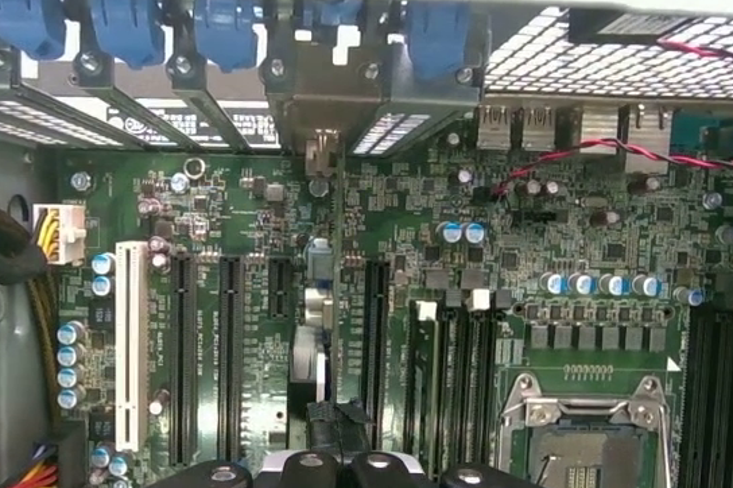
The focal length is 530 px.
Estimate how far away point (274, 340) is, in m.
0.228
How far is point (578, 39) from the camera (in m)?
0.099
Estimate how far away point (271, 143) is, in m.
0.219
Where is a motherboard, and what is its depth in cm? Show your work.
Position in the image: (501, 320)
Edge pixels: (61, 308), (687, 339)
Size in the image = √((687 - 61)² + (339 - 308)²) = 627 px
Actual size ≈ 27.2 cm
Distance from the camera = focal length × actual size / size in the image = 530 × 27.2 / 627 = 23.0 cm
